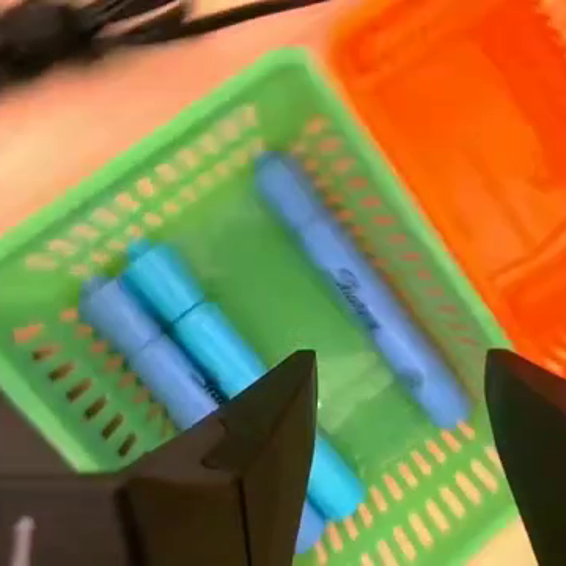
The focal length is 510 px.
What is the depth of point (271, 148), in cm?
17.3
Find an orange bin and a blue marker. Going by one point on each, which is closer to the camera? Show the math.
Orange bin: at (560, 112), depth ≈ 20.9 cm
Blue marker: at (367, 297), depth ≈ 18.1 cm
Compare the depths: 18.1 < 20.9
Closer to the camera: blue marker
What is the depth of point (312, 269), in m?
0.192
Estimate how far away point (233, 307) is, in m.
0.186
